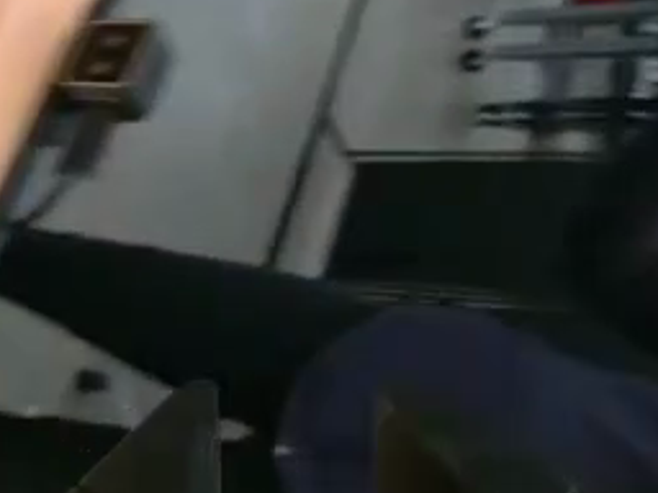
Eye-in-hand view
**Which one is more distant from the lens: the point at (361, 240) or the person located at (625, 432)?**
Looks like the point at (361, 240).

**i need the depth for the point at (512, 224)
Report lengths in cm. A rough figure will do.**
It's 242 cm away.

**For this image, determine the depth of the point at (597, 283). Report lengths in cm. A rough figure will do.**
Roughly 71 cm from the viewpoint.

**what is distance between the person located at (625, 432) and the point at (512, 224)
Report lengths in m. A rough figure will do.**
1.80 m or so.

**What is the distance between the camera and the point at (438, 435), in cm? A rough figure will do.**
The depth is 9 cm.

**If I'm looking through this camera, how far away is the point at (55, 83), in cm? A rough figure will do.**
Around 42 cm.

